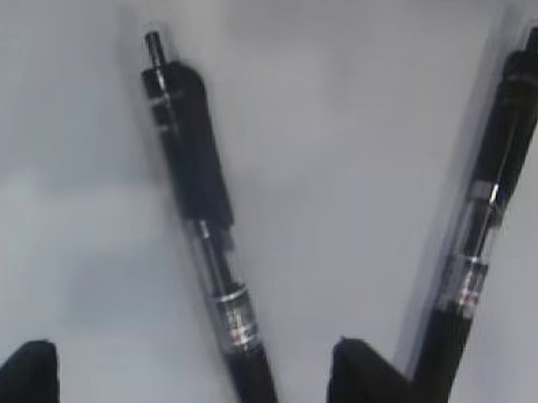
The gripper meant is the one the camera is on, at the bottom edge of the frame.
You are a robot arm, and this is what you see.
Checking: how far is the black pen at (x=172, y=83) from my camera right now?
0.178 m
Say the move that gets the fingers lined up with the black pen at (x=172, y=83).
left by 0.006 m, up by 0.041 m
